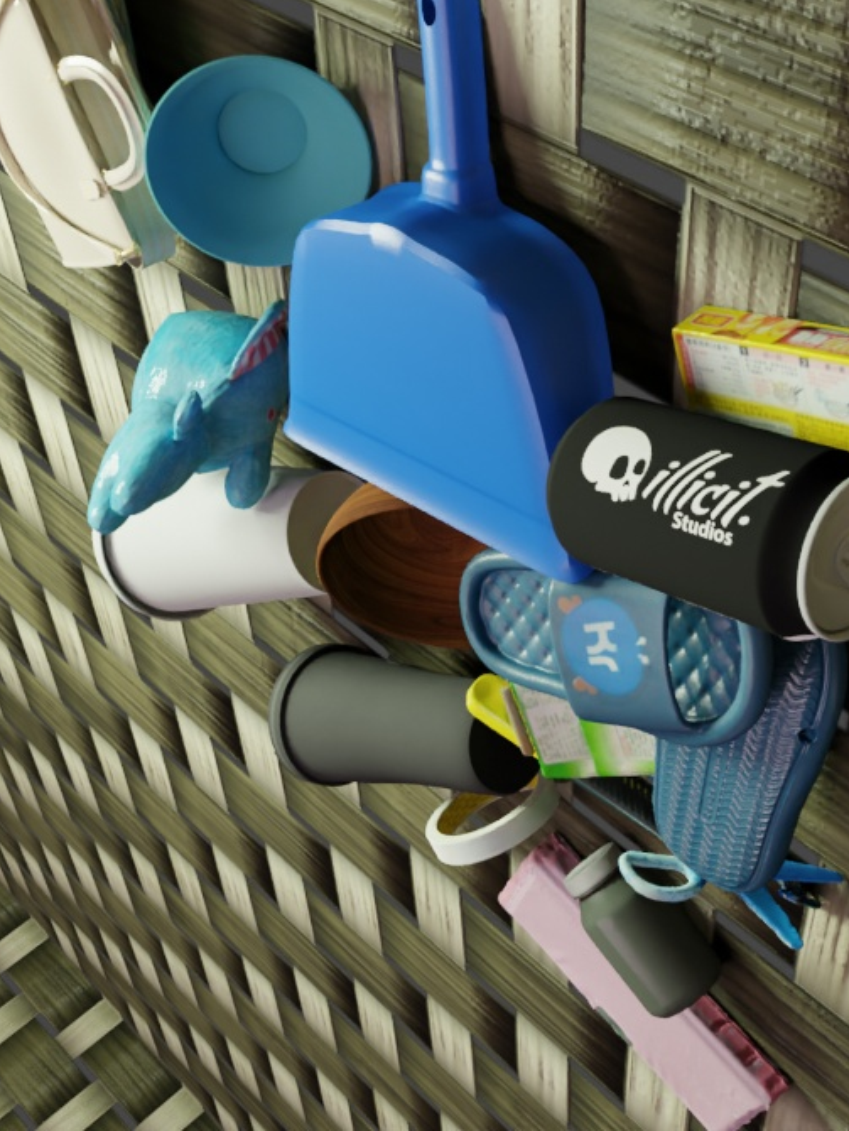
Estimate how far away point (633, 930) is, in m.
0.985
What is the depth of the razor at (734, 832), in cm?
90.9
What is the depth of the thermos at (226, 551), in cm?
109.9
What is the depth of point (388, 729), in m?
1.030
